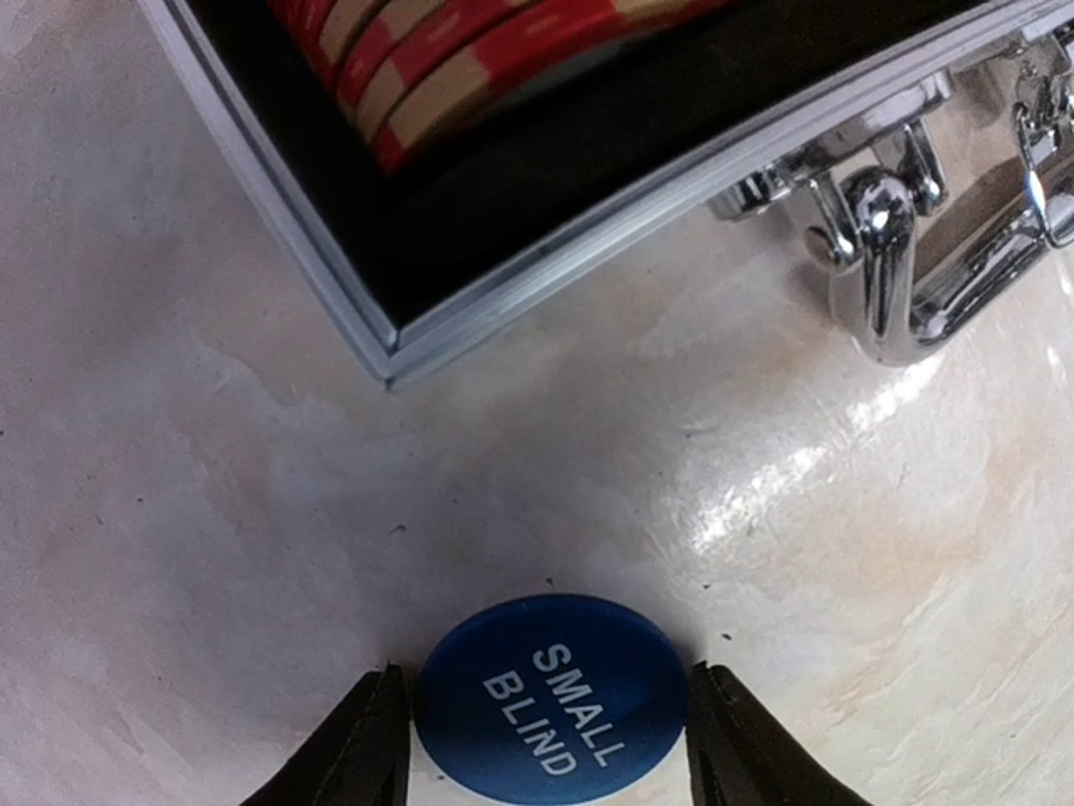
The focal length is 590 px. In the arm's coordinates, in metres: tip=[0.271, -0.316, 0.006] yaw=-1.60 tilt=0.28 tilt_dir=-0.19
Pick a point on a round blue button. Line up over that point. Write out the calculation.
Round blue button: at (554, 696)
Where the gripper would land: (546, 697)
Offset right in the image ≈ 0.001 m
Offset up in the image ≈ 0.001 m
Image right, in the arm's axes = (cos(yaw), sin(yaw)) = (cos(-1.60), sin(-1.60)) = (-0.029, -1.000)
Image up, in the arm's axes = (-sin(yaw), cos(yaw)) = (1.000, -0.029)
Move = offset right × image right + offset up × image up = 0.001 × (-0.029, -1.000) + 0.001 × (1.000, -0.029) = (0.001, -0.001) m
Target = tip + move = (0.271, -0.316) + (0.001, -0.001) = (0.272, -0.317) m
Length of the move = √(0.001² + (-0.001)²) = 0.001 m
Lined up before moving (within 0.02 m)? 0.001 < 0.02, so yes
